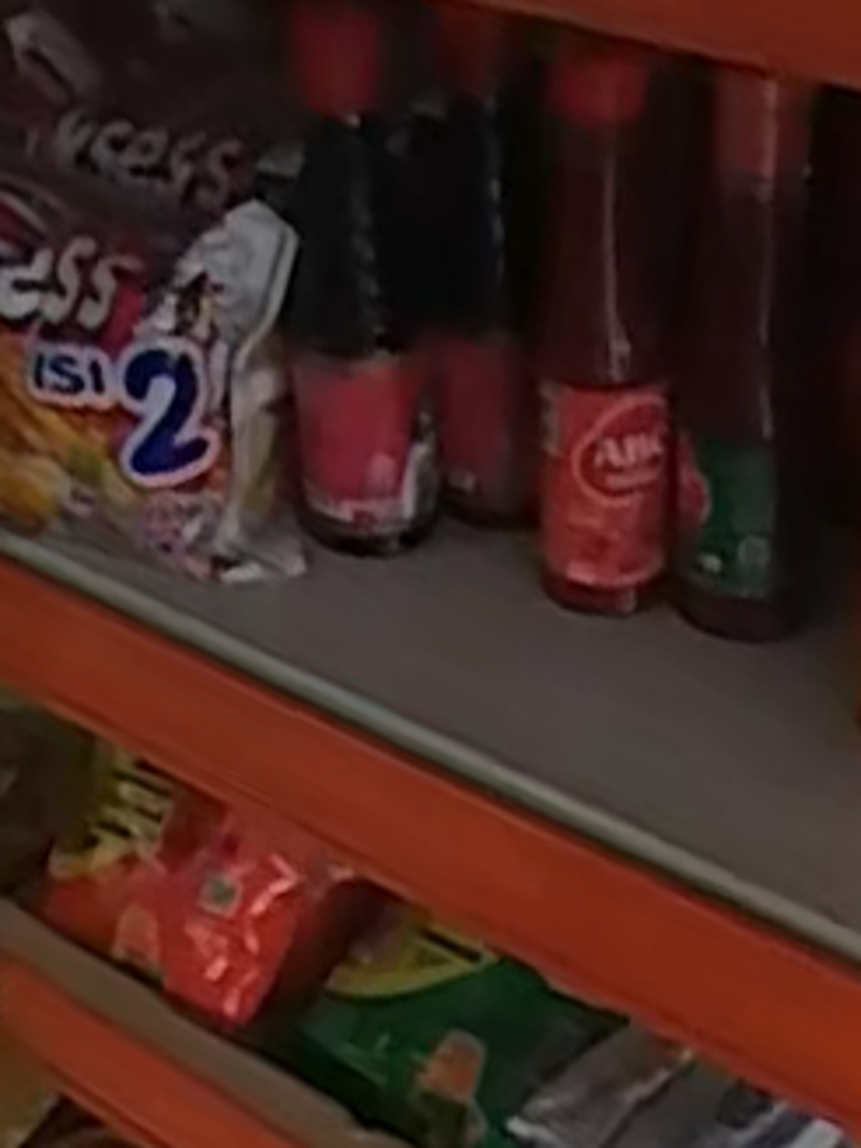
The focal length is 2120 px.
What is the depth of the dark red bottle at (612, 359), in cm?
57.8
